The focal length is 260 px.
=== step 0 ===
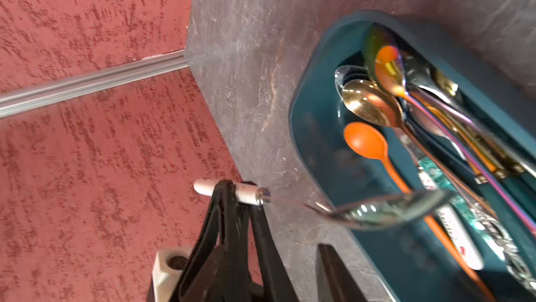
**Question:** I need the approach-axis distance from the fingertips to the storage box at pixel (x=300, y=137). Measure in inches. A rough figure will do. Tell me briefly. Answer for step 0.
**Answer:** Looks like 7 inches.

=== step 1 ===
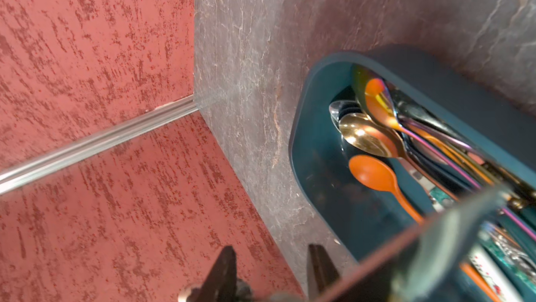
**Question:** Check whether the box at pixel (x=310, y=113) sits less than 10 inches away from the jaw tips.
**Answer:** yep

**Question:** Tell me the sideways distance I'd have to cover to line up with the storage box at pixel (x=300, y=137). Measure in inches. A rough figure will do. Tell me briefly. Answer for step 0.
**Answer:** Roughly 1 inch right.

